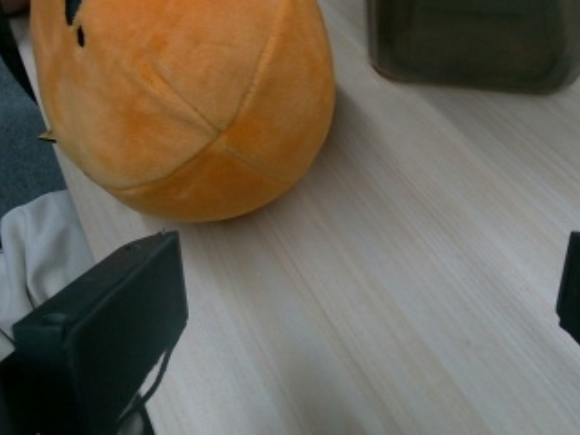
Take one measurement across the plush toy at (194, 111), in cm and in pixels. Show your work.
True size ≈ 10.4 cm
Edge pixels: (44, 111), (332, 111)
Size in the image = 332 − 44 = 288 px
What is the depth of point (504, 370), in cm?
15.9
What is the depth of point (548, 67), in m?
0.216
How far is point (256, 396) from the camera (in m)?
0.157
